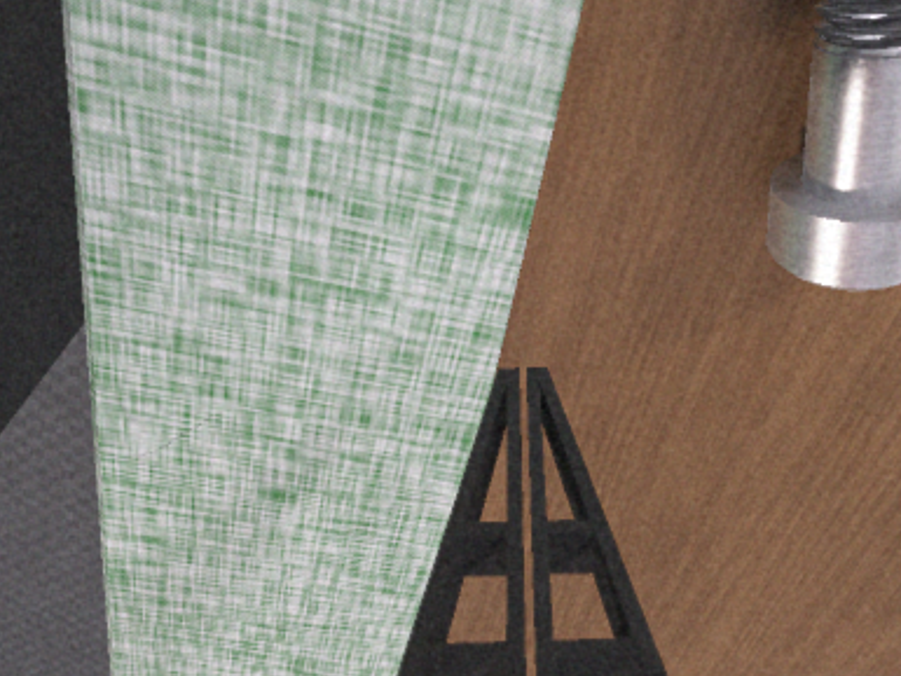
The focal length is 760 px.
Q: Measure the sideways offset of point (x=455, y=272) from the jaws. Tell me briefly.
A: Estimate: 1.2 cm to the left.
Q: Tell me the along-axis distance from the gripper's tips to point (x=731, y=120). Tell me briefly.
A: 3.9 cm along the approach axis.
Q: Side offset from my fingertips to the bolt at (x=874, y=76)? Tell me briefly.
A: Close to 4.5 cm to the right.
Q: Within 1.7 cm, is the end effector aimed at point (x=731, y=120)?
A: no
